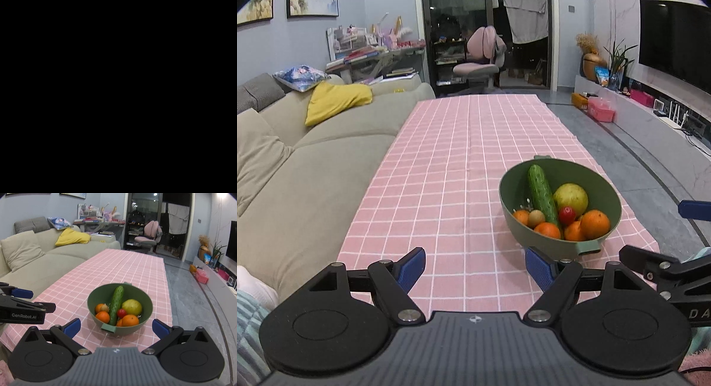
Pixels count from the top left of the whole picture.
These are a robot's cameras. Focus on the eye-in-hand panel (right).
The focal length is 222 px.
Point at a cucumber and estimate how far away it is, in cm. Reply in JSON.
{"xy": [541, 193], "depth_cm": 34.7}
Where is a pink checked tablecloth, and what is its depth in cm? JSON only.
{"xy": [462, 166], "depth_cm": 52.5}
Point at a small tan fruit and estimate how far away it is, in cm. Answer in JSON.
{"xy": [535, 218], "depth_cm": 31.2}
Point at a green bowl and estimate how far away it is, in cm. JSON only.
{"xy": [600, 184], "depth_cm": 33.7}
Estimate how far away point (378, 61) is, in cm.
154.6
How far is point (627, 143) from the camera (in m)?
1.47
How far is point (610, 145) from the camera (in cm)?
143.3
